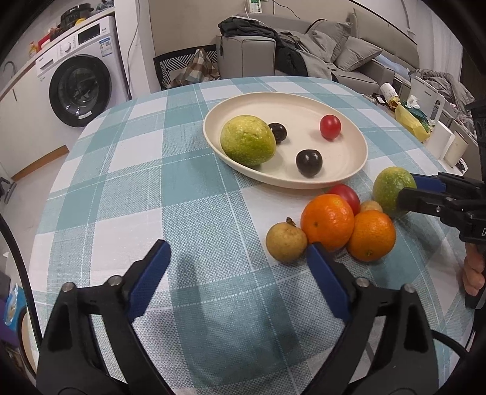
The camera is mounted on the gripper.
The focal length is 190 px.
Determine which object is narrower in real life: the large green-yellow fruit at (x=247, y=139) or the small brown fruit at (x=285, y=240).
the small brown fruit

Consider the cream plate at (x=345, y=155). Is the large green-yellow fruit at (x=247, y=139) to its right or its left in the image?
left

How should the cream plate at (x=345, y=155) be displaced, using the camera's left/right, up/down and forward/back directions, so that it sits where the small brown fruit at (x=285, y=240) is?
10.1 centimeters left, then 7.3 centimeters down, then 8.8 centimeters back

